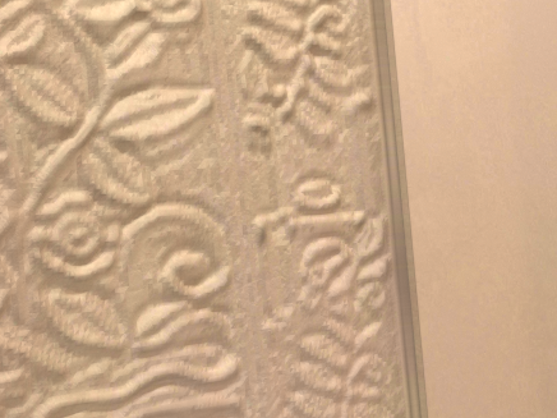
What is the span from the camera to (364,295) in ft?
4.44

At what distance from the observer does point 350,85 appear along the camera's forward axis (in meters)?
1.36

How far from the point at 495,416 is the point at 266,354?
0.32 meters

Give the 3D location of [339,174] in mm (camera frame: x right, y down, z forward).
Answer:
(72, -41, 1351)

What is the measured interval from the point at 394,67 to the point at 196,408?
18.4 inches

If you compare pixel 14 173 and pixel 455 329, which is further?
pixel 455 329

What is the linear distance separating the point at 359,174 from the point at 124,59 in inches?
12.1

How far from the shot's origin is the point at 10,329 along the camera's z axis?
1.17 metres

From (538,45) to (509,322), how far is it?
1.20 feet

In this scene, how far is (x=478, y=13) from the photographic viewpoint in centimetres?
143

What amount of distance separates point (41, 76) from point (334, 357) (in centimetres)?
45

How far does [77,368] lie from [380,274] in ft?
1.24

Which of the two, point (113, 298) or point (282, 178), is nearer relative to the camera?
point (113, 298)

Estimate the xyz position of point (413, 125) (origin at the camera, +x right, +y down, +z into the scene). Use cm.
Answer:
(16, -10, 137)

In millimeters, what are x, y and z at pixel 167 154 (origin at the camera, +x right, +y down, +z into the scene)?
(-117, -58, 1255)

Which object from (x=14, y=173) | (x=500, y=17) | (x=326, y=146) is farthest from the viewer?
(x=500, y=17)

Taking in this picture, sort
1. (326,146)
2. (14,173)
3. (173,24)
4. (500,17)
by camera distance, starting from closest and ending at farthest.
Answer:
(14,173) → (173,24) → (326,146) → (500,17)

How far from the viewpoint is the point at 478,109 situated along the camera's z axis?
142 cm

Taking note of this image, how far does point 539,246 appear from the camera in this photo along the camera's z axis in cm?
145

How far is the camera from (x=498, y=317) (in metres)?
1.41

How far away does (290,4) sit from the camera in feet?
4.37

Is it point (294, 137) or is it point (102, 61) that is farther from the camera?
point (294, 137)

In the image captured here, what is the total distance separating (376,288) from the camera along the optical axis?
1.36m
